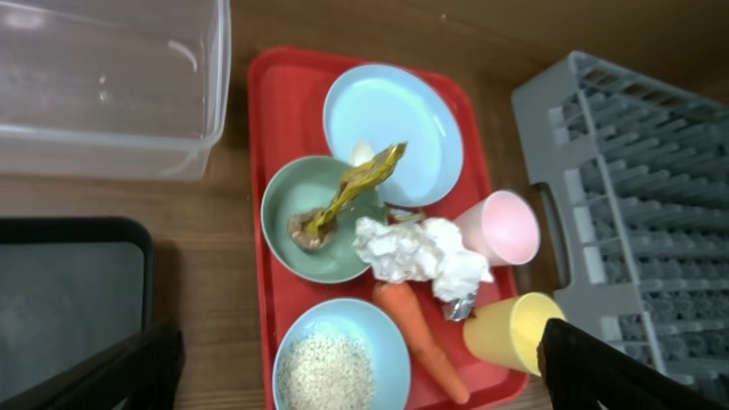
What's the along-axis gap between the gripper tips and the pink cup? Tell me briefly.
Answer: 10.0 inches or so.
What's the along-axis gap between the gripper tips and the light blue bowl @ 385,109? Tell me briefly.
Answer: 15.6 inches or so.
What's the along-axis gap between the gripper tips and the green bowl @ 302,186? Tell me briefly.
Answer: 10.7 inches or so.
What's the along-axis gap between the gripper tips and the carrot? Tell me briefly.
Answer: 8.0 inches or so.
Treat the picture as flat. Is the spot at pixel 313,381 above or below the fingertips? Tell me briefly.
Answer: In the picture, the spot at pixel 313,381 is below the fingertips.
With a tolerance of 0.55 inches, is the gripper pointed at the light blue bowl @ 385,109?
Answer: No.
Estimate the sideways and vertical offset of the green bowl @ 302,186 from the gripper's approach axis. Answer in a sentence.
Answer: It's 2.5 inches to the left and 2.9 inches down in the gripper's frame.
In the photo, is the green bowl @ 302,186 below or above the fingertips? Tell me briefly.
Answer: In the photo, the green bowl @ 302,186 is above the fingertips.
